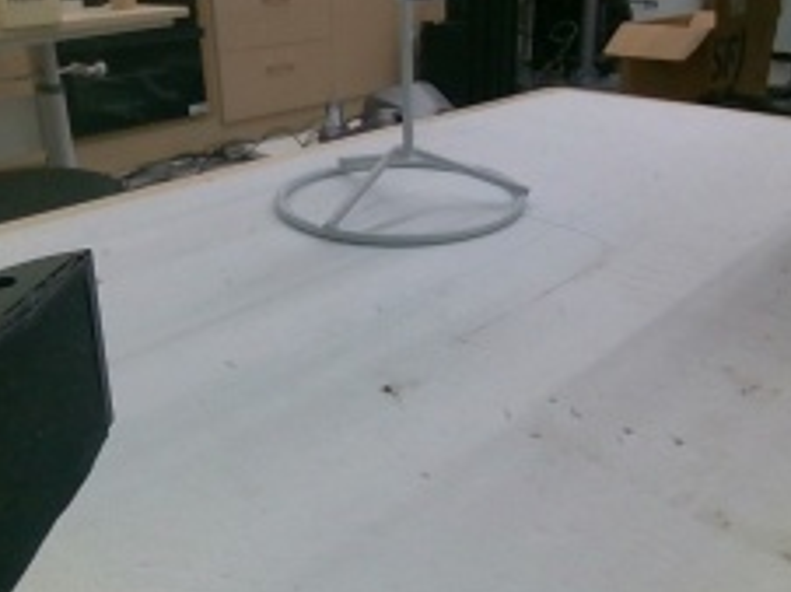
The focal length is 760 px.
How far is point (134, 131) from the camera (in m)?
2.735
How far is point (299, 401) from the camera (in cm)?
23.9
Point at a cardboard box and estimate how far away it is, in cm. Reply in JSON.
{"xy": [694, 57], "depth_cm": 220.1}
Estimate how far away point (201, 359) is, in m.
0.265
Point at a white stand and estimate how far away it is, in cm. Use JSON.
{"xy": [383, 236], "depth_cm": 36.1}
